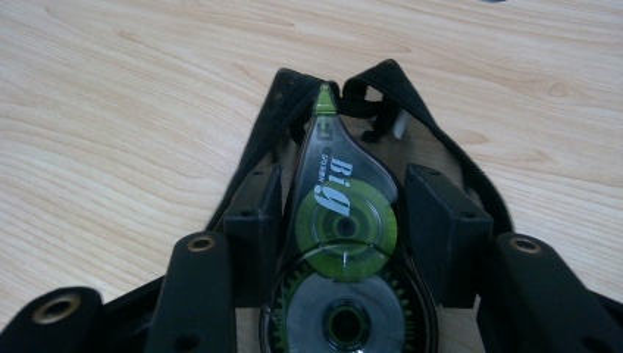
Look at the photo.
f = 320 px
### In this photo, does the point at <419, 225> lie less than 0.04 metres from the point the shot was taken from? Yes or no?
No.

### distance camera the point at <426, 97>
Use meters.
0.223 metres.

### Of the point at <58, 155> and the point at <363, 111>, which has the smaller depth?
The point at <363, 111>.

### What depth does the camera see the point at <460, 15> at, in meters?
0.260 metres.

